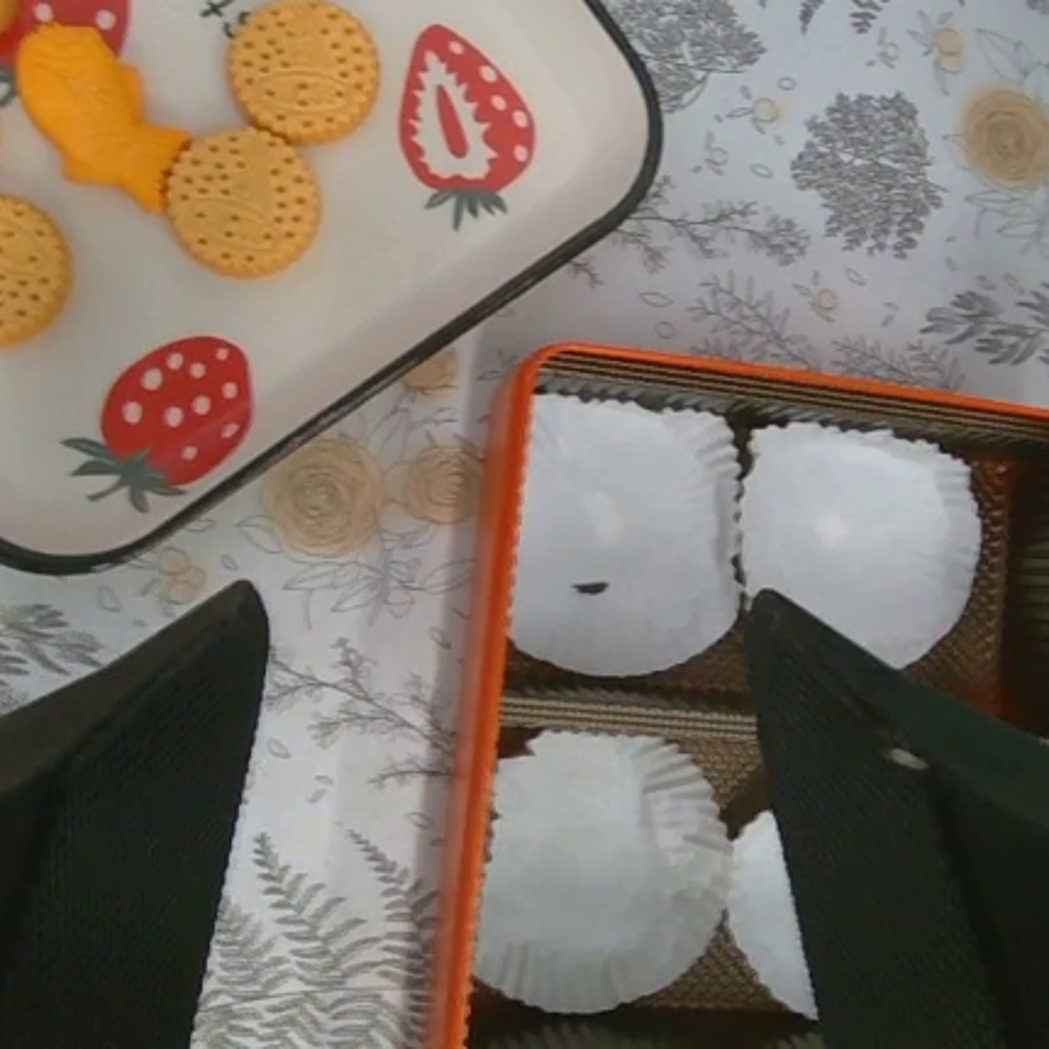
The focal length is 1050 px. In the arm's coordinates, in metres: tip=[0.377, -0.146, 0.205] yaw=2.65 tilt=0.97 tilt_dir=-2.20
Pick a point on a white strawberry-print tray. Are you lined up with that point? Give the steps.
White strawberry-print tray: at (69, 440)
Spot straight below the gripper: (402, 579)
Offset right in the image: about -0.105 m
Offset up in the image: about 0.044 m
Image right, in the arm's axes = (cos(yaw), sin(yaw)) = (cos(2.65), sin(2.65)) = (-0.882, 0.472)
Image up, in the arm's axes = (-sin(yaw), cos(yaw)) = (-0.472, -0.882)
Move = offset right * image right + offset up * image up = -0.105 * (-0.882, 0.472) + 0.044 * (-0.472, -0.882) = (0.072, -0.088) m
Target = tip + move = (0.377, -0.146) + (0.072, -0.088) = (0.449, -0.234) m
Distance to move = sqrt(0.072^2 + (-0.088)^2) = 0.114 m
Lined up (within 0.02 m)? 0.114 >= 0.02, so no
